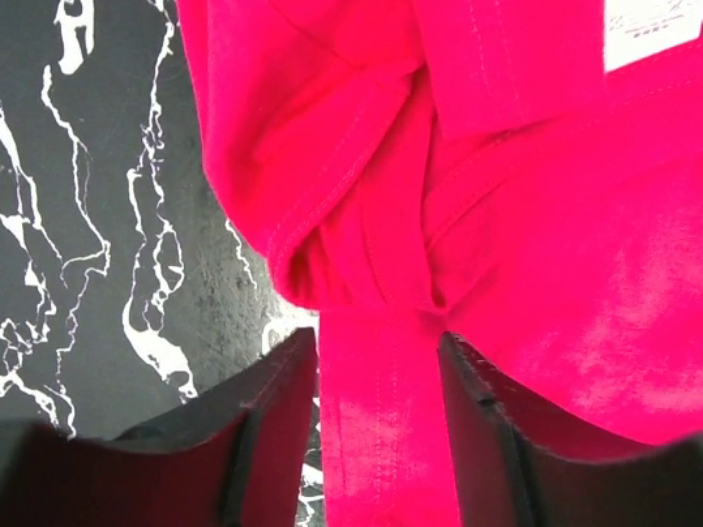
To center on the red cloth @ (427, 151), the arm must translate right.
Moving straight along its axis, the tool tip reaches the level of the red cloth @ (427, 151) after 4 centimeters.
